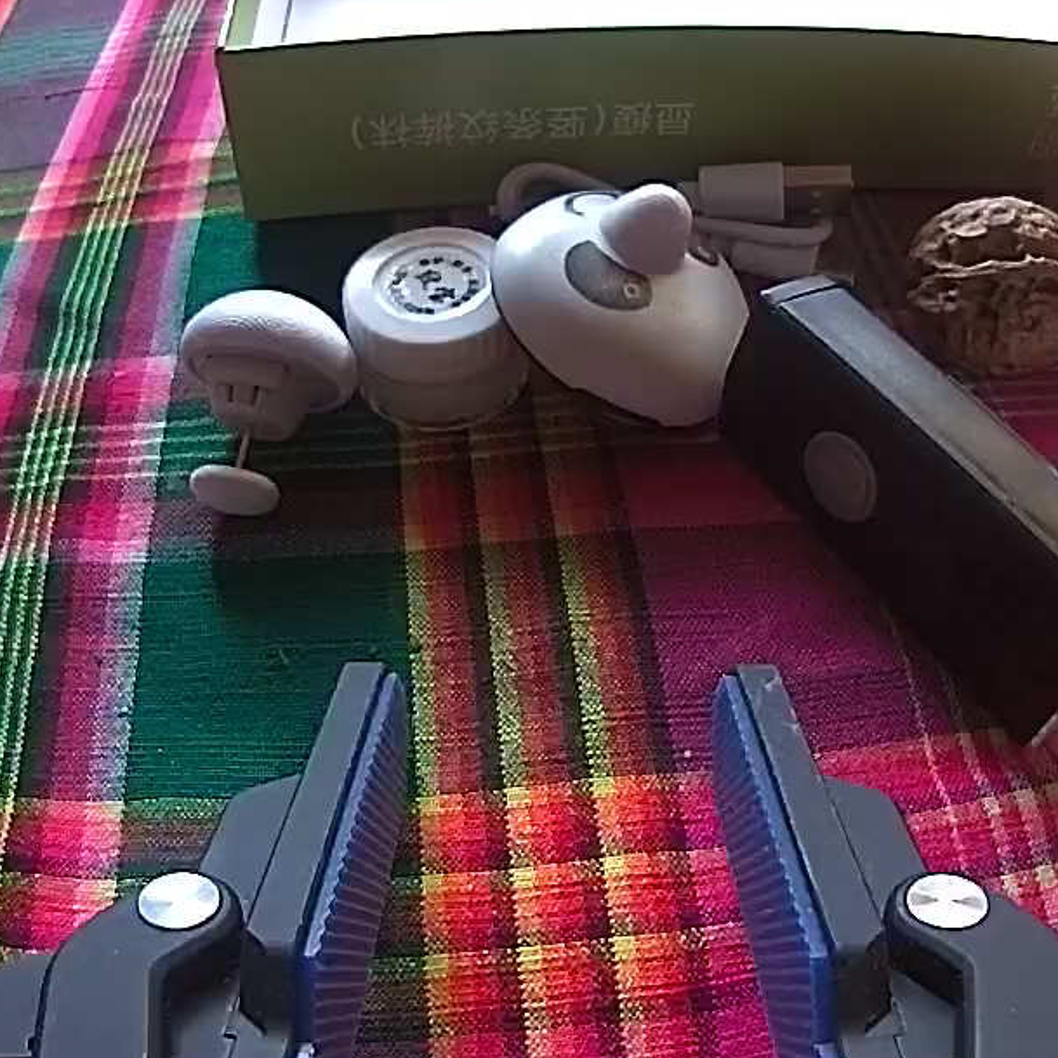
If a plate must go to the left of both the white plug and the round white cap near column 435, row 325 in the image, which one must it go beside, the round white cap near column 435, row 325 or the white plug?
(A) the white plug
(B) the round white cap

(A) the white plug

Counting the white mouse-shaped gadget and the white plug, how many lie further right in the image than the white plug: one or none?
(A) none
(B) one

(B) one

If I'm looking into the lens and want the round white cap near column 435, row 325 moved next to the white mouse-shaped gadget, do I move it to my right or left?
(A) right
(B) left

(B) left

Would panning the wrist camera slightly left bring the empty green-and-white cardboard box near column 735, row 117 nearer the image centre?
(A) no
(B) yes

(A) no

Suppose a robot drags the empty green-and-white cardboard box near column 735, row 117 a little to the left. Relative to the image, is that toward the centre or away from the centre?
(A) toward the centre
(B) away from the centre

(A) toward the centre

